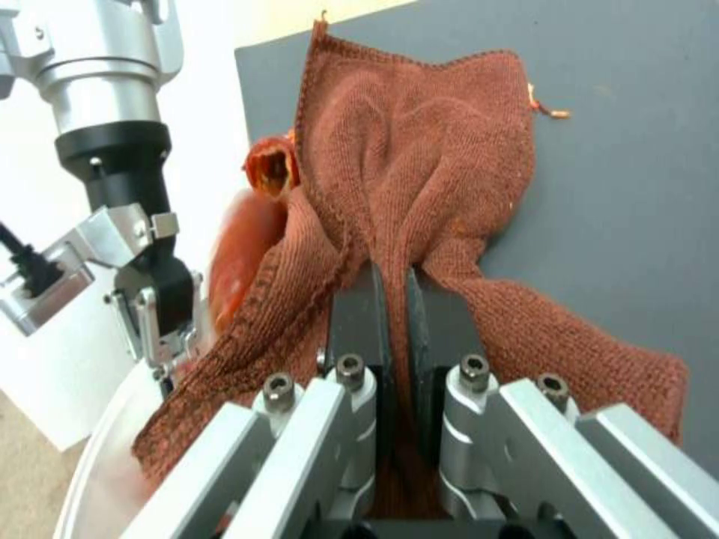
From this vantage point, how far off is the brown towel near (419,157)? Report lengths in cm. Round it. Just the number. 15
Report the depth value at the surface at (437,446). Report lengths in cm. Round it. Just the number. 10
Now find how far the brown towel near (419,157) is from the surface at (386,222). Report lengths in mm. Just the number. 31
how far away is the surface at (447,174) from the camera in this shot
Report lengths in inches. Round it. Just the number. 6
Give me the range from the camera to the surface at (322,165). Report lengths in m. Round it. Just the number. 0.15
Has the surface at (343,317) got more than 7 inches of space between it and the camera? no
